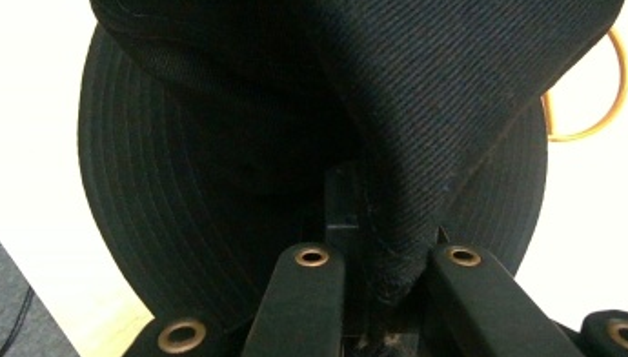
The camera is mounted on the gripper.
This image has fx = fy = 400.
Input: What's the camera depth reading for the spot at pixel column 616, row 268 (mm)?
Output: The estimated depth of the spot at pixel column 616, row 268 from the camera is 296mm.
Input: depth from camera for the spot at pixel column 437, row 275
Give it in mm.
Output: The z-distance from the camera to the spot at pixel column 437, row 275 is 74mm.
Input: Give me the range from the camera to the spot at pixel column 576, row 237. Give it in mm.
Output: The spot at pixel column 576, row 237 appears at a camera distance of 301mm.
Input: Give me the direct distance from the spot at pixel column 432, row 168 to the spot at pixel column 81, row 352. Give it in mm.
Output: The Euclidean distance from the spot at pixel column 432, row 168 to the spot at pixel column 81, row 352 measures 298mm.
